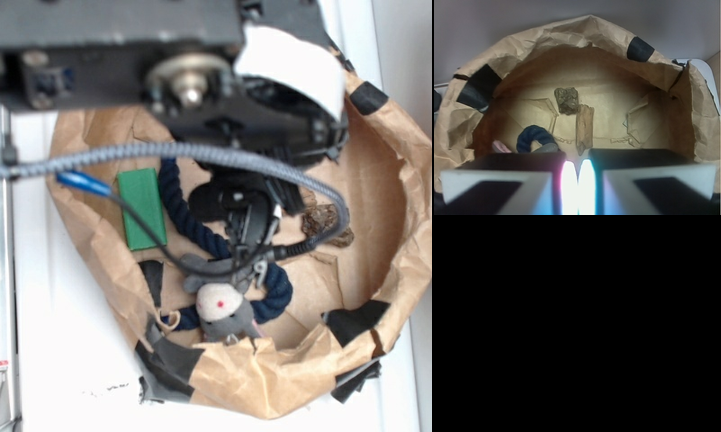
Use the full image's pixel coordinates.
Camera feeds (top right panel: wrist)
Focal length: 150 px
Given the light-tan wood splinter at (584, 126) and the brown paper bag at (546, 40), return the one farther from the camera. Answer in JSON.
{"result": "light-tan wood splinter"}
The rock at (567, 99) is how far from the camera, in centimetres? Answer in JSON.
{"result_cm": 20.7}
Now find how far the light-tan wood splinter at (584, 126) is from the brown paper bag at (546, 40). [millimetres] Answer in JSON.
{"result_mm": 119}
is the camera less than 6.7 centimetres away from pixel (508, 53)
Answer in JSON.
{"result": false}
